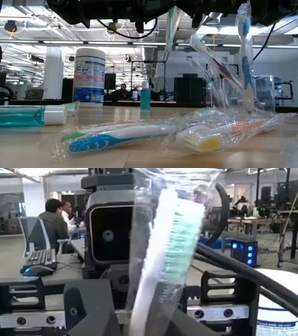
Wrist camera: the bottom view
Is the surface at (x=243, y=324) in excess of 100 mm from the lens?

yes

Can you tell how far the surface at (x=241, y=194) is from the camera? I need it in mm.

5434 mm

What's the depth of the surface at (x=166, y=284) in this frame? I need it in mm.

84 mm

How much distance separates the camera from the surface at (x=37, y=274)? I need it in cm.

98.9 cm

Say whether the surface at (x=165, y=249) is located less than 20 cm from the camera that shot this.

yes

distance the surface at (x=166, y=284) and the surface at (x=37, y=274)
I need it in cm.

101.3 cm

